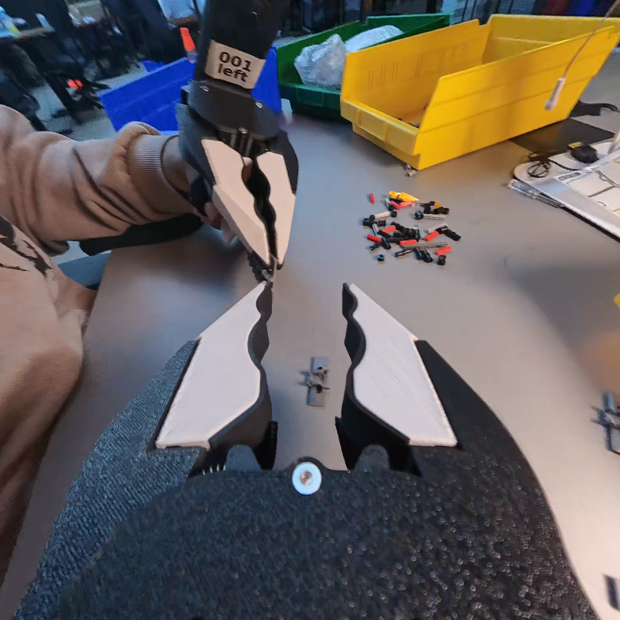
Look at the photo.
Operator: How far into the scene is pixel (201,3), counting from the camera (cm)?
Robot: 184.2 centimetres or so.
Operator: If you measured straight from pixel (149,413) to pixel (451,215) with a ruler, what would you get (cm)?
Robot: Roughly 33.2 centimetres.
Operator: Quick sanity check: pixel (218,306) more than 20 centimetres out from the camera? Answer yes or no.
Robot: yes
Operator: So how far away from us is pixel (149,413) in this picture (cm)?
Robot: Depth: 6.8 centimetres.
